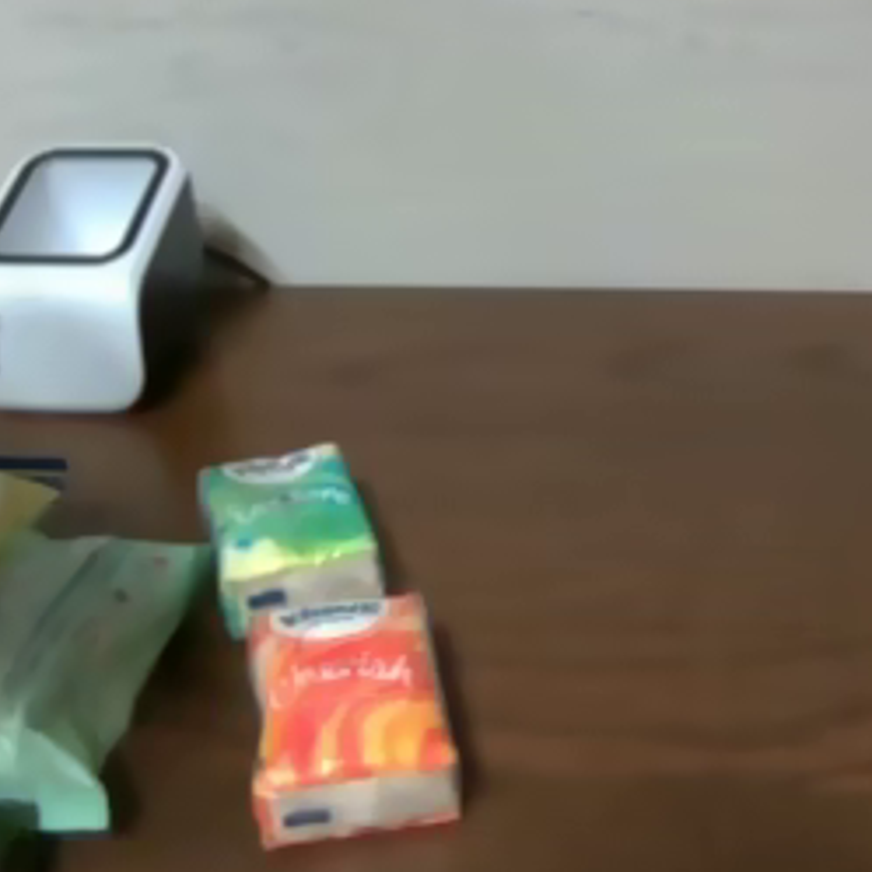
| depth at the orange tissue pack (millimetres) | 287 |
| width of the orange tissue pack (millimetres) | 48 |
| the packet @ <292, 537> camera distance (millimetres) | 371 |
